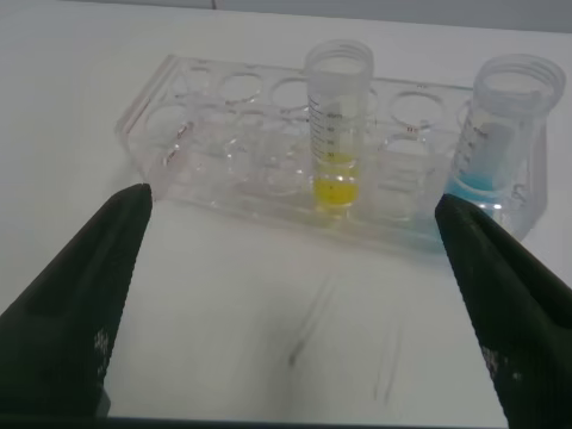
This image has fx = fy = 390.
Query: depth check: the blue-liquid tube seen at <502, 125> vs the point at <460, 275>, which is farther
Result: The blue-liquid tube seen at <502, 125> is deeper.
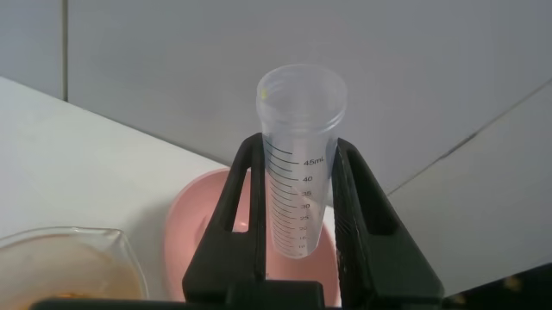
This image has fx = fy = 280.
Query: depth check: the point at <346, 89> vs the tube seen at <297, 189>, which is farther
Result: The point at <346, 89> is deeper.
